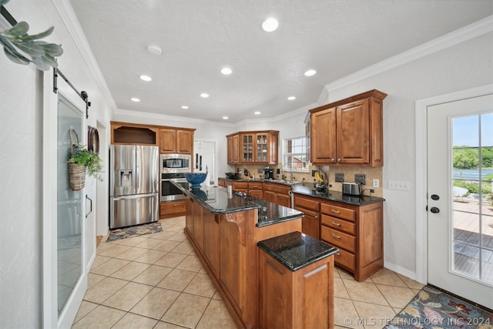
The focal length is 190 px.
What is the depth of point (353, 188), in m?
2.62
